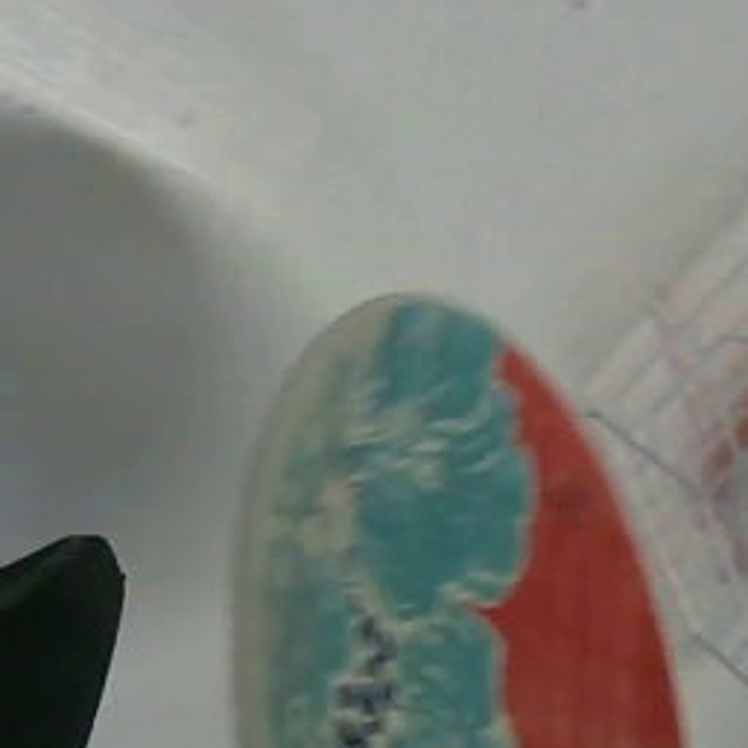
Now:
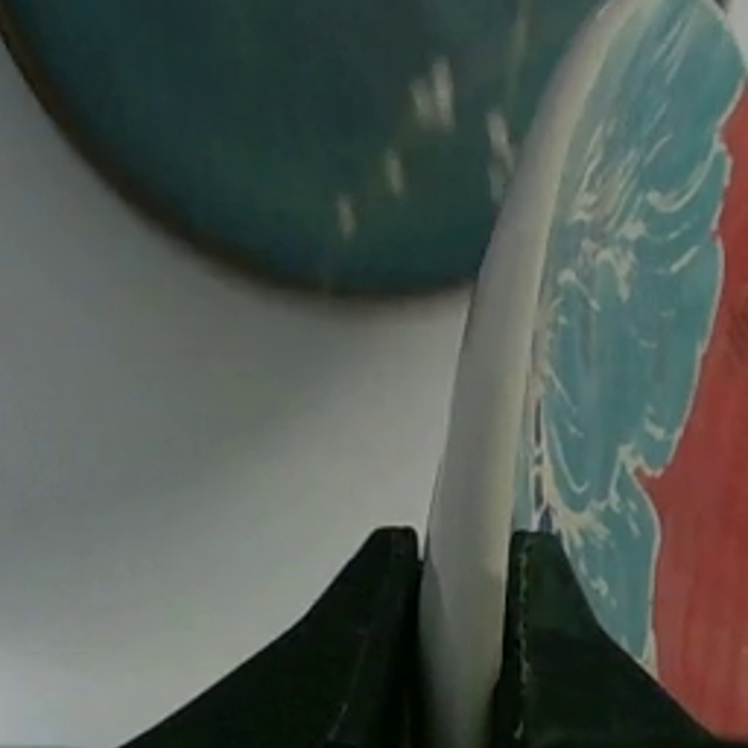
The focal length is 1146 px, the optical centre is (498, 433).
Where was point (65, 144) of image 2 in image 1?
out of view
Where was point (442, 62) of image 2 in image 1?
out of view
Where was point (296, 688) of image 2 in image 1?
on the gripper
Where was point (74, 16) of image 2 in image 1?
out of view
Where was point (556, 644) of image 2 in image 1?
on the gripper
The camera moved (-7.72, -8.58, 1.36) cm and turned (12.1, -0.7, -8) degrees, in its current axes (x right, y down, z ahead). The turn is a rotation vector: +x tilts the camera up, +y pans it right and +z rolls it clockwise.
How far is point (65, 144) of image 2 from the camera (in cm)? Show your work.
Same point in image 1: out of view, so can't triangulate
Depth by eye ≈ 25.4 cm
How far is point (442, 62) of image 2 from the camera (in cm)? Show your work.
Same point in image 1: out of view, so can't triangulate
Depth by eye ≈ 29.7 cm
